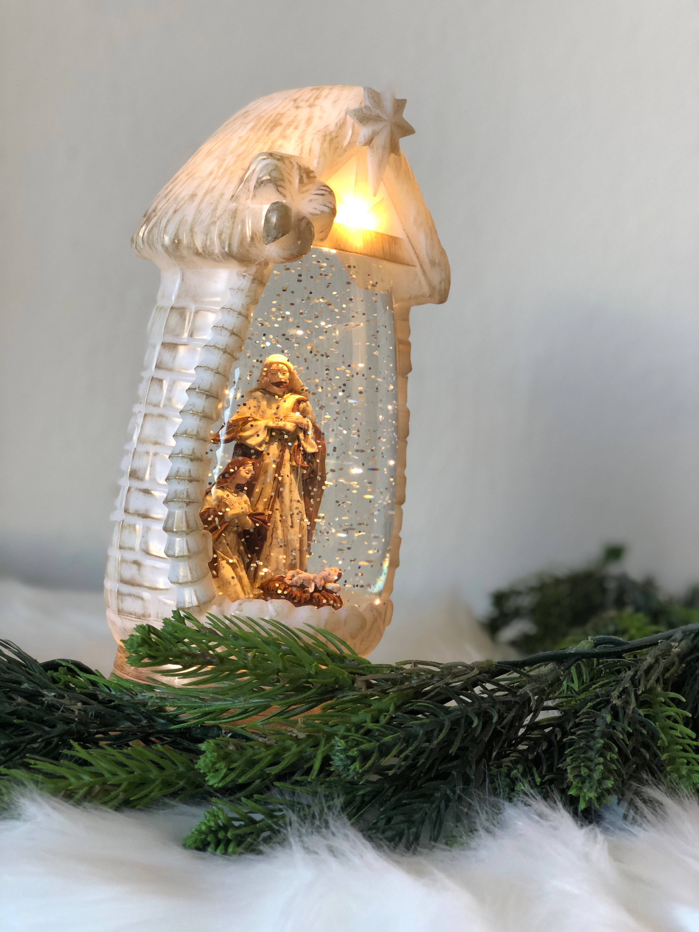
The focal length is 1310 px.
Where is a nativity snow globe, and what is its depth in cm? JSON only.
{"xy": [277, 371], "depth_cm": 48.2}
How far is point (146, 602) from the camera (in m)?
0.458
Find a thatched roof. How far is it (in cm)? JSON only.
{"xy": [298, 138], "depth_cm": 46.6}
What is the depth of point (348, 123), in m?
0.469
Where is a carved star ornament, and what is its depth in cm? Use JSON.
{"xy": [380, 130], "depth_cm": 46.9}
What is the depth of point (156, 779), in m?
0.349
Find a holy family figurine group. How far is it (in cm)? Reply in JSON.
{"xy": [269, 496], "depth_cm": 48.6}
